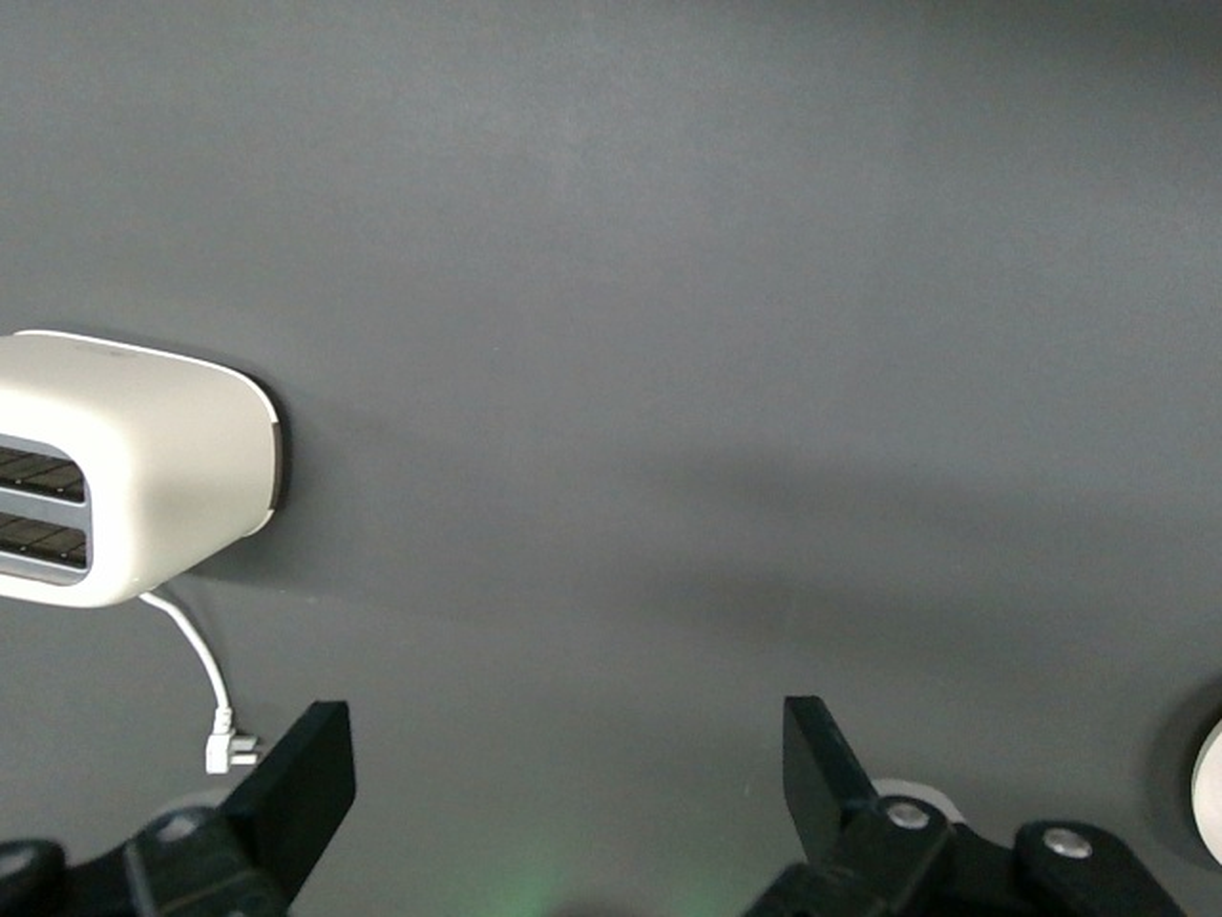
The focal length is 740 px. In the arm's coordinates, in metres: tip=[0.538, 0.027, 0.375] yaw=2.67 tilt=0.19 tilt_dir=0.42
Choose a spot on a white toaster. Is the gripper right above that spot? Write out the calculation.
White toaster: pixel (134, 469)
Spot straight below the gripper: (665, 430)
Error right in the picture ≈ -0.290 m
Error up in the picture ≈ 0.006 m, after correcting for the viewing angle (in raw pixels, the point is below the landing spot)
Picture right, in the arm's axes = (cos(yaw), sin(yaw)) = (cos(2.67), sin(2.67)) = (-0.891, 0.454)
Picture up, in the arm's axes = (-sin(yaw), cos(yaw)) = (-0.454, -0.891)
Move = error right × picture right + error up × picture up = -0.290 × (-0.891, 0.454) + 0.006 × (-0.454, -0.891) = (0.256, -0.137) m
Goal = tip + move = (0.538, 0.027) + (0.256, -0.137) = (0.794, -0.110) m
Distance to move = √(0.256² + (-0.137)²) = 0.290 m
Lined up (within 0.02 m)? 0.290 ≥ 0.02, so no
